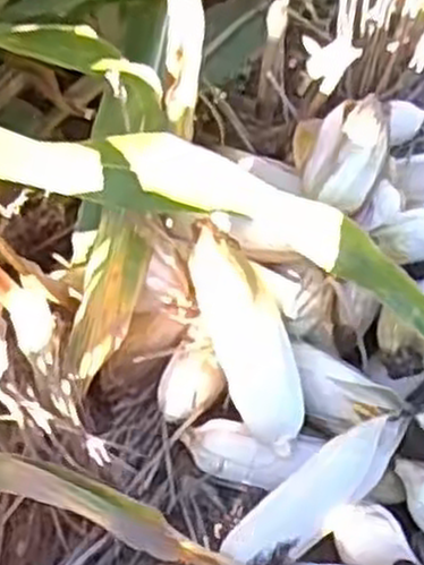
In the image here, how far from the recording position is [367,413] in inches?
33.40

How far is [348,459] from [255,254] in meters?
0.255

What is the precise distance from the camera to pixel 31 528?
849 millimetres

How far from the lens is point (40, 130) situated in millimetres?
1111

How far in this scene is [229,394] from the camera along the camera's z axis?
88.5cm

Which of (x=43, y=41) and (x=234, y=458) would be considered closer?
(x=234, y=458)

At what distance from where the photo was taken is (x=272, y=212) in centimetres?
94.1

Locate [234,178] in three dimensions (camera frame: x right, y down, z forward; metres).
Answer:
(0.023, -0.104, 0.941)

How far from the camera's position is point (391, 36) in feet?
3.844

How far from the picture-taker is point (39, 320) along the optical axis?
80.8 centimetres

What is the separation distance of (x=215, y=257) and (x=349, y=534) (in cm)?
29.7

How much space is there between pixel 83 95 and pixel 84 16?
0.329ft

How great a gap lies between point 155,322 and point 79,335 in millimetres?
88

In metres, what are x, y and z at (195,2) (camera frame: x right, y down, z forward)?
(-0.014, -0.262, 0.898)

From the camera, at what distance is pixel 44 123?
1109 millimetres

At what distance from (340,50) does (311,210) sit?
0.223 m

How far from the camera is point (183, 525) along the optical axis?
2.772 feet

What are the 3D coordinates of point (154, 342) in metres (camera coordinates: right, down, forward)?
(-0.059, 0.063, 0.946)

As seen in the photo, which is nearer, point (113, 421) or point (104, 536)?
point (104, 536)

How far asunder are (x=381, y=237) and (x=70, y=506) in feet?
1.327
